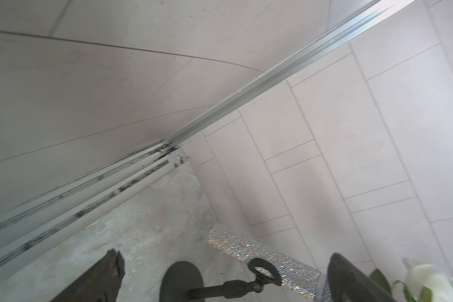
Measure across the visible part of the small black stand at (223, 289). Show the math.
True span ≈ 17.9 cm
Edges: (160, 292), (263, 288)
Span in pixels = √((263 − 160)² + (292 − 288)²) = 103 px
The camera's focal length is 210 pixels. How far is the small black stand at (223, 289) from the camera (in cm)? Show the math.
Depth = focal length × true span ÷ span in pixels = 210 × 17.9 ÷ 103 = 36.5 cm
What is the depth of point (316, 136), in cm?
48.3
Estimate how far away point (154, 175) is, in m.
0.48
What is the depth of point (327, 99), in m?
0.46
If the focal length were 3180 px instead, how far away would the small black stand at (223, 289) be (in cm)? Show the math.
Depth = focal length × true span ÷ span in pixels = 3180 × 17.9 ÷ 103 = 552.6 cm
